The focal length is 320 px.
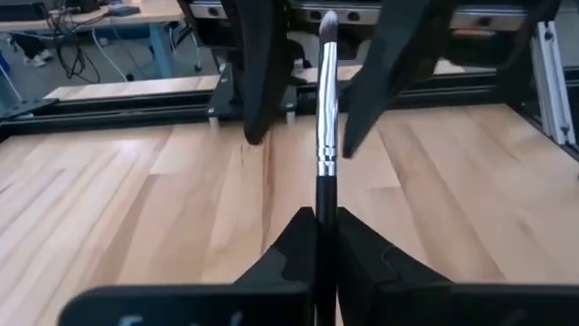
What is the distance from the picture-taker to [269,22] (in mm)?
140

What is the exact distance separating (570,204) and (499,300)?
0.344 meters

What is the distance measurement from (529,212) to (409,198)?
104 mm

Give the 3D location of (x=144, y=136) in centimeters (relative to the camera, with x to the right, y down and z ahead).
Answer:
(-19.8, -3.6, 43.9)

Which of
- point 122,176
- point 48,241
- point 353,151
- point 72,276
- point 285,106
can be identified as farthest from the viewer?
point 285,106

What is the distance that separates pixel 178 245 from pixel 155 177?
114 mm

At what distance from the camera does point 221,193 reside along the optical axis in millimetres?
332

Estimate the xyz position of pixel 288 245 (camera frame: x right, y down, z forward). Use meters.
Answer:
(0.000, 0.020, 0.075)

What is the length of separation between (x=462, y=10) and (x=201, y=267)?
0.245m

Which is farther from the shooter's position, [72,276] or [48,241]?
[48,241]

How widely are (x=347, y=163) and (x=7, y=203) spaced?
0.371 meters

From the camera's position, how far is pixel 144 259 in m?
0.270

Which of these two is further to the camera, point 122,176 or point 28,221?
point 122,176

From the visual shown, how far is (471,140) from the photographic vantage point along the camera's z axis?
376mm

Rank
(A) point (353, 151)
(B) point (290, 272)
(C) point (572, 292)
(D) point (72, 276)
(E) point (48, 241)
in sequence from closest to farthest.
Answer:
(C) point (572, 292) → (B) point (290, 272) → (A) point (353, 151) → (D) point (72, 276) → (E) point (48, 241)

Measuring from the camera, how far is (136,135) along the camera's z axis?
1.455ft

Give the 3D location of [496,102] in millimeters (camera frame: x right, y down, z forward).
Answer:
(293, -86, 443)

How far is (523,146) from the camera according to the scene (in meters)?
0.360

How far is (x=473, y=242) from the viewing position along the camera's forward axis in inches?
10.19

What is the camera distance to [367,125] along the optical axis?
4.79 inches

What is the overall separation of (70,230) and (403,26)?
333mm

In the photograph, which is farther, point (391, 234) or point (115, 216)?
point (115, 216)

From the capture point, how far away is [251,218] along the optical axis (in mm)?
300
